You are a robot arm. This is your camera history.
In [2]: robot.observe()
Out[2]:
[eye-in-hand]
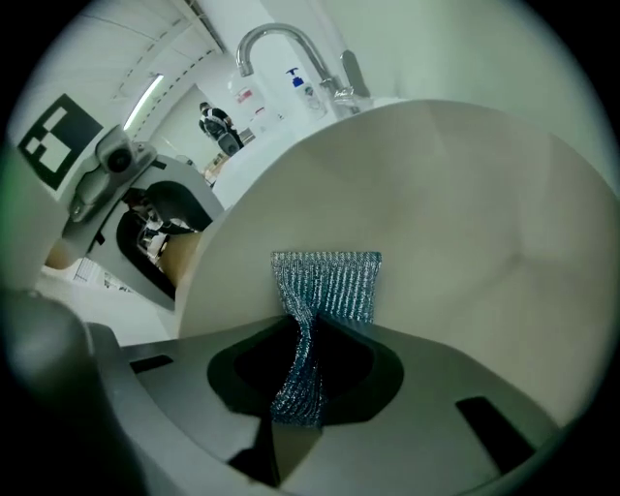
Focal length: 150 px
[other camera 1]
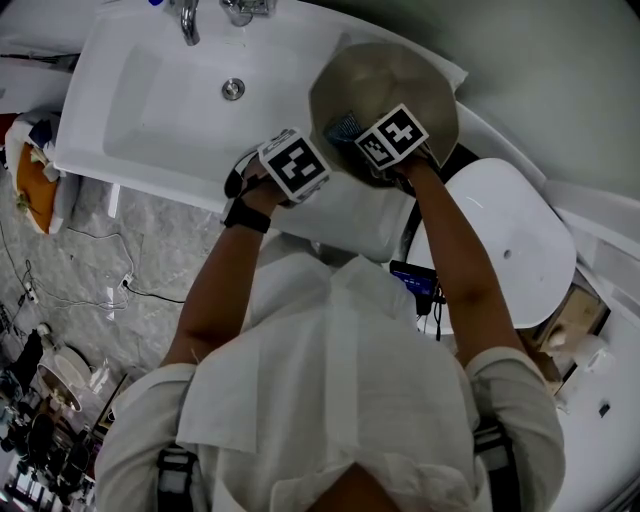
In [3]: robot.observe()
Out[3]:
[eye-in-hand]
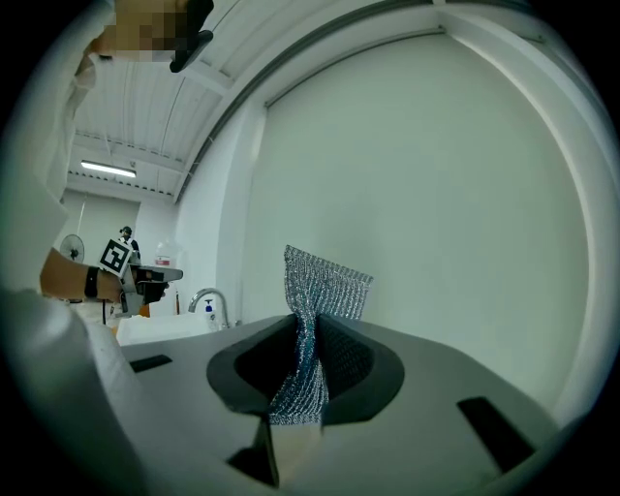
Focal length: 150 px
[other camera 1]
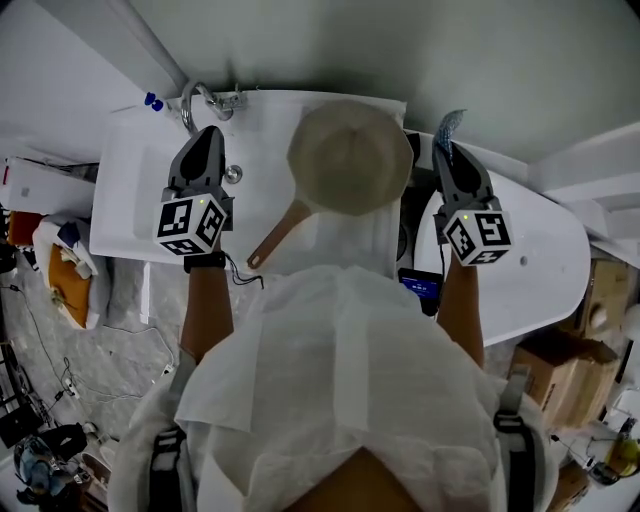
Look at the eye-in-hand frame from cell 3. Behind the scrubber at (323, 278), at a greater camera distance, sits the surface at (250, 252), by 25.5 in.
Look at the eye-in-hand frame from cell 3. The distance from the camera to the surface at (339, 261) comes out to 18.0 in.
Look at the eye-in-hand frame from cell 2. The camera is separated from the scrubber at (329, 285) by 4.5 in.
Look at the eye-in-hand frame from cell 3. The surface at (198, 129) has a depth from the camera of 55.0 in.
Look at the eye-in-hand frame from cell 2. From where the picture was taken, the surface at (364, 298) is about 4.4 in away.
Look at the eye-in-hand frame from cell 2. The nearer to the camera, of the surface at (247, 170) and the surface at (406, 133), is the surface at (406, 133).
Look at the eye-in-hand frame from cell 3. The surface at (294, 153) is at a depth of 26.6 in.
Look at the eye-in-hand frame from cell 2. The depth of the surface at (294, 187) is 4.7 in.
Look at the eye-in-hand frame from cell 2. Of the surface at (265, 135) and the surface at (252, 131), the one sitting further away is the surface at (252, 131).
